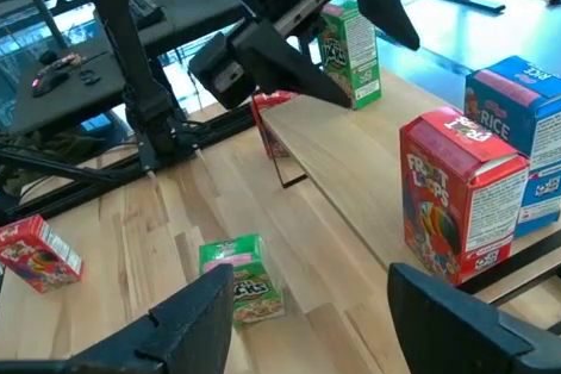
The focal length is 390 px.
Laying a cloth over one half of the frame, left or right, which half leaves the red box located at (460, 197) covered? Return JSON.
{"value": "right"}
If you were moving the blue box located at (535, 114) instead, would you move it left or right, as the camera sees it, to put it dead centre? Return JSON.
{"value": "left"}
